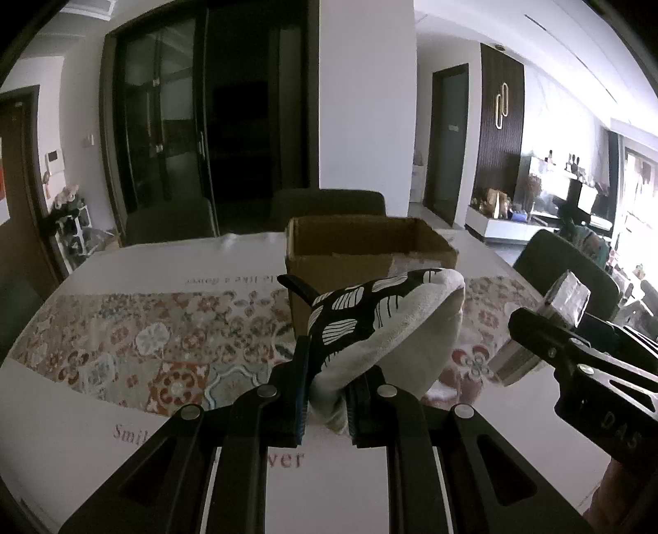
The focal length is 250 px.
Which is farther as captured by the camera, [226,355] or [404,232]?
[404,232]

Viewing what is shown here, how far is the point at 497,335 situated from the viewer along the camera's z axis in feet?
1.260

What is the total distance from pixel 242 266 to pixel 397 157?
1278mm

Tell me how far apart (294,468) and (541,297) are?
0.649 m

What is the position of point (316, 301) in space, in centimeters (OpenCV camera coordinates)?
(-0.6, 1.3, 14.2)

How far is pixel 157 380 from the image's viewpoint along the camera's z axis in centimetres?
30.3

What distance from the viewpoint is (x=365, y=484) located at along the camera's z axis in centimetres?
20.5

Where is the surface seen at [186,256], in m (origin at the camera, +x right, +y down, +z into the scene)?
(-0.397, -0.066, 0.638)

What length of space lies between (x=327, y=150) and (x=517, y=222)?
2.165 m

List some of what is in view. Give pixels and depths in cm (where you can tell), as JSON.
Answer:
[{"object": "white table", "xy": [82, 415]}, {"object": "tablecloth", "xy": [123, 452]}, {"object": "floral runner", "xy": [136, 341], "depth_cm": 36.4}]

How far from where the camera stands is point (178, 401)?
0.282 metres

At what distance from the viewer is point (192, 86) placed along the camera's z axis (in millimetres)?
1104

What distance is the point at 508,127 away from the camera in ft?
6.053

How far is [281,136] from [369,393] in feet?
5.590

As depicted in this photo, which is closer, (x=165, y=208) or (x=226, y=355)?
(x=226, y=355)

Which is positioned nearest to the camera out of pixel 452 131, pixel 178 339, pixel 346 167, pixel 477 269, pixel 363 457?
pixel 363 457

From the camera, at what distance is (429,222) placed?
2968mm

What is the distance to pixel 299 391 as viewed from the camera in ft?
0.253
